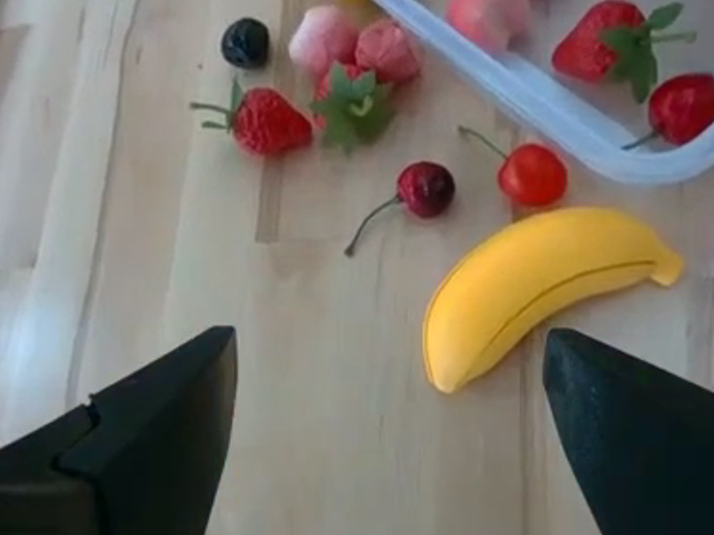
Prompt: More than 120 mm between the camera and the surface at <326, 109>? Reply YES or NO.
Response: YES

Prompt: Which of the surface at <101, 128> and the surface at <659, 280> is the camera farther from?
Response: surface at <101, 128>

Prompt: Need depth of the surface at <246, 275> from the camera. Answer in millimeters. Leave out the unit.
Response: 281

